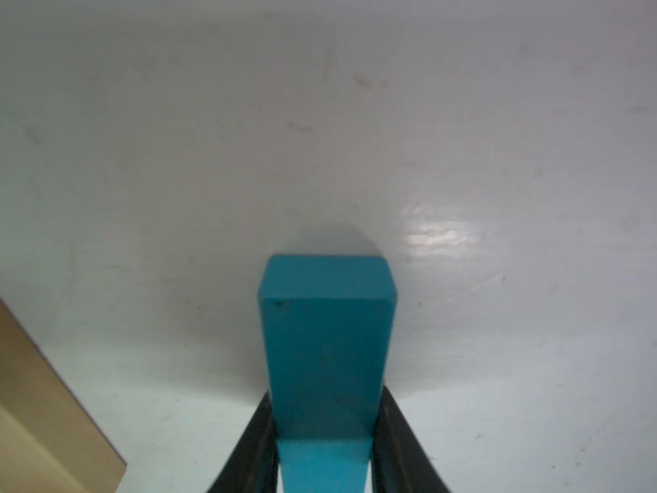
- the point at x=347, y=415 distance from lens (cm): 7.6
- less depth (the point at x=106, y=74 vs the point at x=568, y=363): point at x=106, y=74
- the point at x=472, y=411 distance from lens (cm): 10.0
